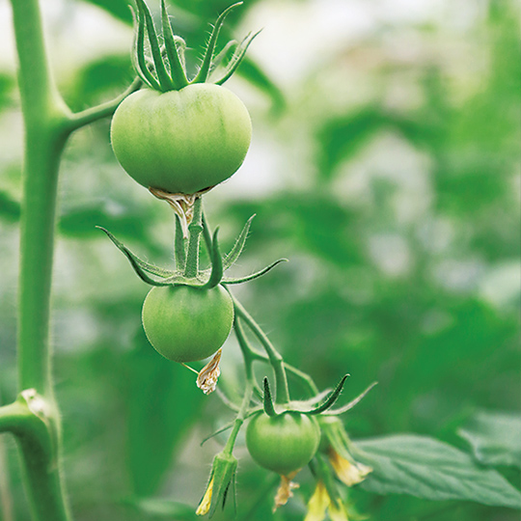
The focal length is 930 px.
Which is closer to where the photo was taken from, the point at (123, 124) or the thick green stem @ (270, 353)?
The point at (123, 124).
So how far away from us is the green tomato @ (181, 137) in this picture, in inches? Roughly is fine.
9 in.
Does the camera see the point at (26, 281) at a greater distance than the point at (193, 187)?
Yes.
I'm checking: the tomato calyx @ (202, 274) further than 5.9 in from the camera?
Yes.
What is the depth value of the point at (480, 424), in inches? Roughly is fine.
15 in.
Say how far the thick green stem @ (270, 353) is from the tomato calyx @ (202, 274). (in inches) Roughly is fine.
2 in.
